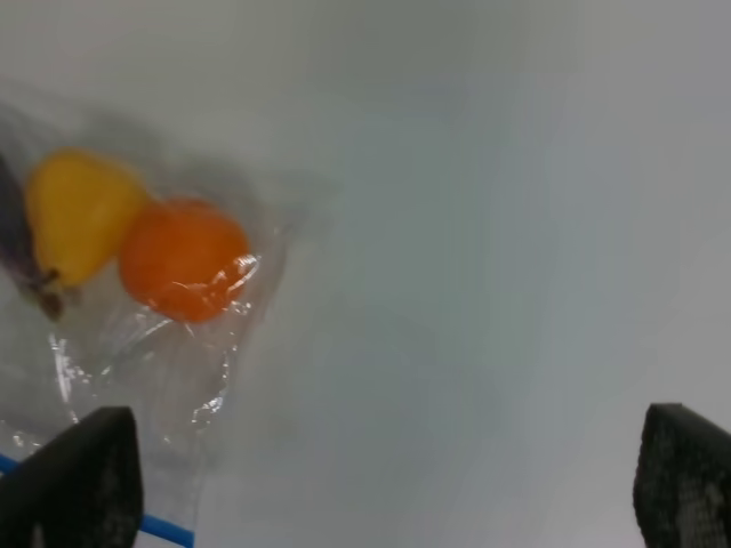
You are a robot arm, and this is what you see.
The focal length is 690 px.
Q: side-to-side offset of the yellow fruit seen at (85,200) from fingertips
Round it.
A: 0.17 meters left
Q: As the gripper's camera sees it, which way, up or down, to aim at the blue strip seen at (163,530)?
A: Down
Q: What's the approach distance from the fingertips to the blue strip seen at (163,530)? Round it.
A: Roughly 0.23 meters
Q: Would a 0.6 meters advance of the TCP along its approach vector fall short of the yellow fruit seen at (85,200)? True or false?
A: False
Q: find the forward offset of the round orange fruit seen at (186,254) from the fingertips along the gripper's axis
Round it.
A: Roughly 0.29 meters
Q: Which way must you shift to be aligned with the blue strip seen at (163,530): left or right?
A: Left
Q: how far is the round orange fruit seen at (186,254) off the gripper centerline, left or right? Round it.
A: 0.11 meters left
